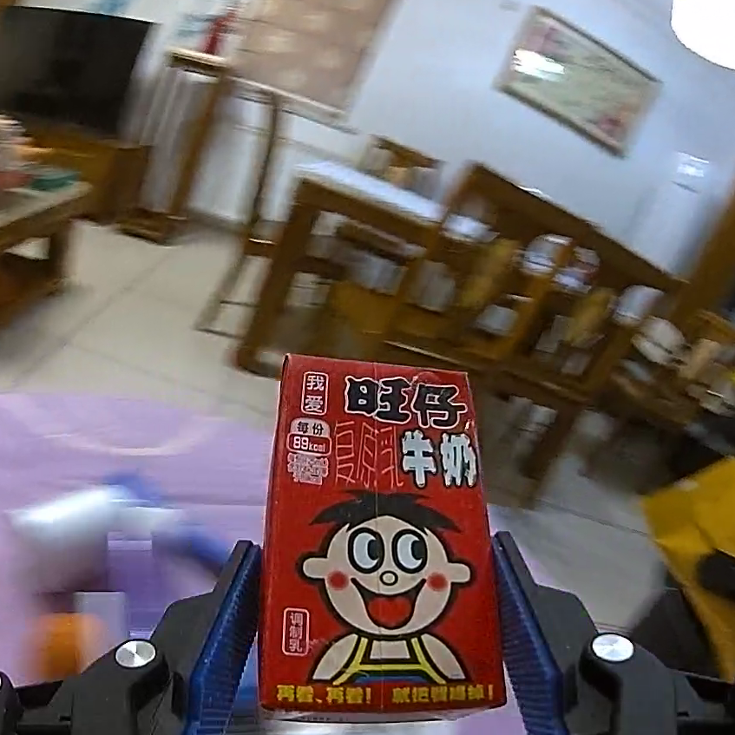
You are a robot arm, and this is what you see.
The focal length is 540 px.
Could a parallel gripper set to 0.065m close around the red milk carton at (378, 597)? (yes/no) Yes.
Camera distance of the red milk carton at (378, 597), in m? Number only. 0.104
